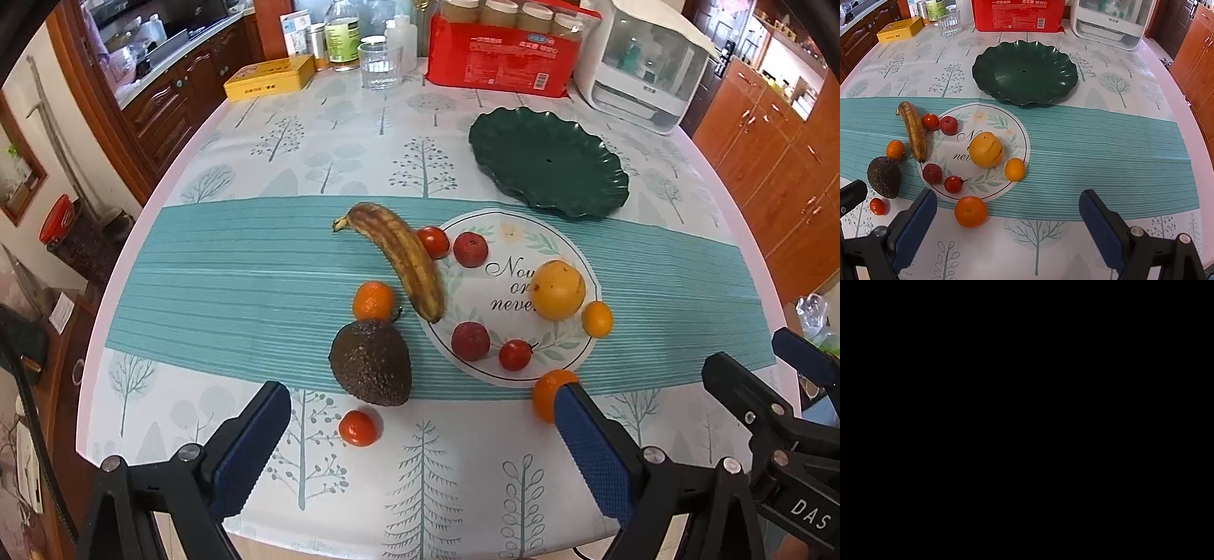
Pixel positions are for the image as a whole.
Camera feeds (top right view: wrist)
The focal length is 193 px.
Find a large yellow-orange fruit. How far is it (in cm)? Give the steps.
Position in the image: (986, 150)
Endpoints: (977, 134), (994, 167)
Apparent span = √((994 - 977)² + (167 - 134)²) = 37 px
Real span ≈ 5.5 cm
Depth = focal length · real span / apparent span = 193 · 5.5 / 37 = 28.7 cm
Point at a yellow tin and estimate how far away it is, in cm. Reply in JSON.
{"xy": [900, 29], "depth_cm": 56.3}
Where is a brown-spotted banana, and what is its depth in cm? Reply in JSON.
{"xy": [913, 130], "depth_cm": 30.7}
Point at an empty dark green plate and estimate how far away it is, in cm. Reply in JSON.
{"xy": [1025, 72], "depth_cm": 43.5}
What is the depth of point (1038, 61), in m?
0.459
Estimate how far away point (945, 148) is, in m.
0.332
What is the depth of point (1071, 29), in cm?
59.1
